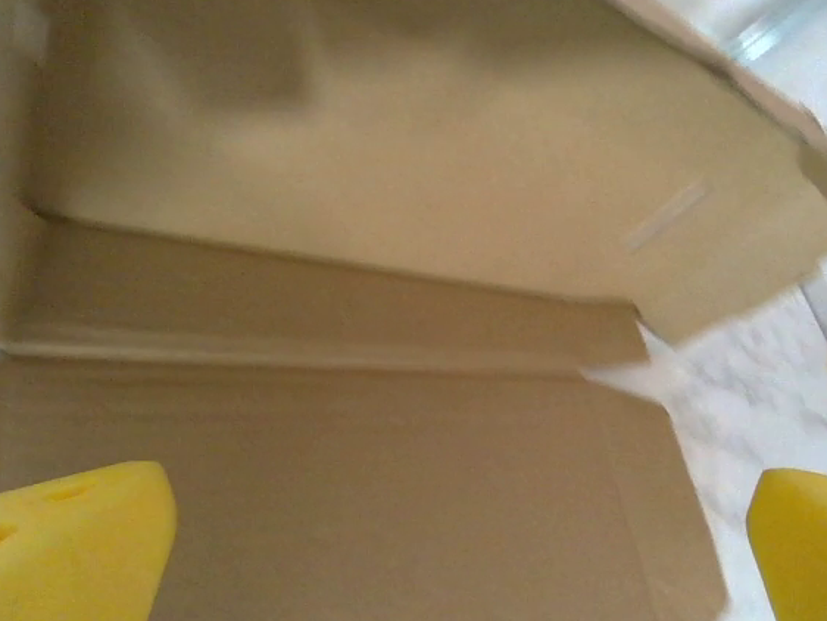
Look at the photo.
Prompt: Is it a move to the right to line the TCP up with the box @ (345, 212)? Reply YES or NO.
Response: NO

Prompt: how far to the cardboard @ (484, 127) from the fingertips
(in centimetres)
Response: 15

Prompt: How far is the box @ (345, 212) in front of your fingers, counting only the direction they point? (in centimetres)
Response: 15

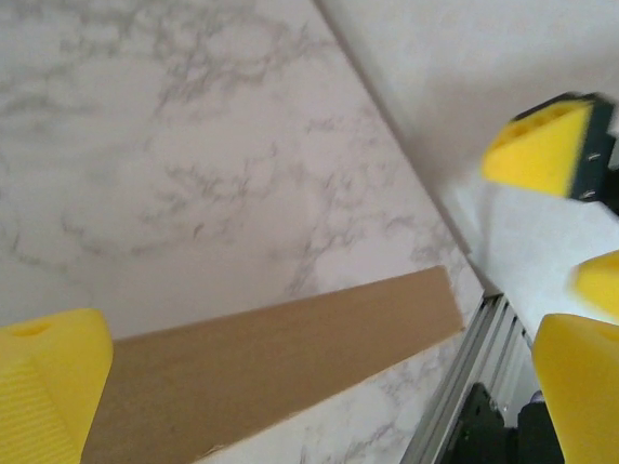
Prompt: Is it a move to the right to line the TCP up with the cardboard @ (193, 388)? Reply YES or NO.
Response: NO

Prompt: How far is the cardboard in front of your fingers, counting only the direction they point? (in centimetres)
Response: 4

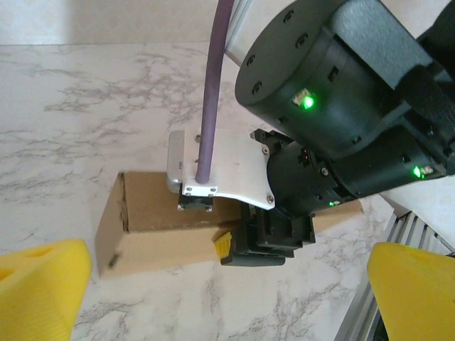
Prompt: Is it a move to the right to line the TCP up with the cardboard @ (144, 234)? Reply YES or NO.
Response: NO

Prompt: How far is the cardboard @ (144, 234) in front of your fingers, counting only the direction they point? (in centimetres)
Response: 9

